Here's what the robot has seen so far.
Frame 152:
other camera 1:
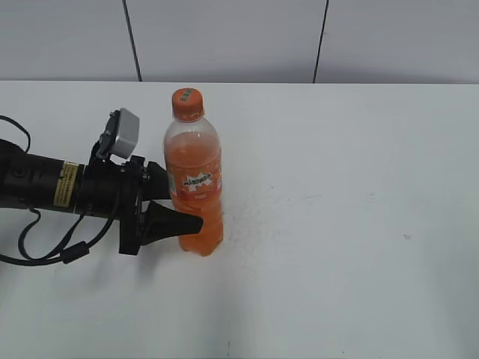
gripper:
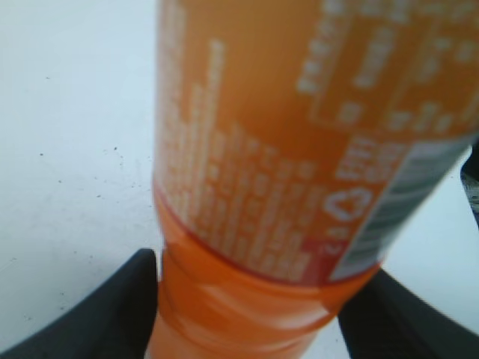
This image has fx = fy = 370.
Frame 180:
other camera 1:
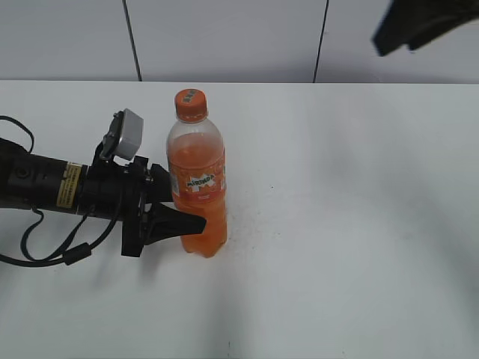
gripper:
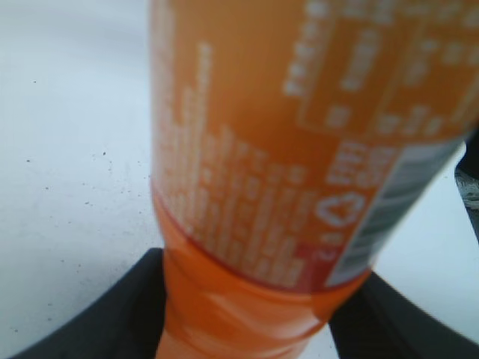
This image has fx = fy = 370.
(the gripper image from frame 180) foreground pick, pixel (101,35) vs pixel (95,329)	Pixel (95,329)
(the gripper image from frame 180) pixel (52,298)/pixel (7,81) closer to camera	Pixel (52,298)
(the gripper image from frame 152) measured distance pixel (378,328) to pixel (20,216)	15.5 centimetres
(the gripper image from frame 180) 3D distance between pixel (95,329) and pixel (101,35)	27.3 centimetres
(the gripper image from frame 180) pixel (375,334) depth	8.3 centimetres
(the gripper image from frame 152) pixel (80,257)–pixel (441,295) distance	16.8 centimetres
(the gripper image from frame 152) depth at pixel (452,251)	19.8 centimetres
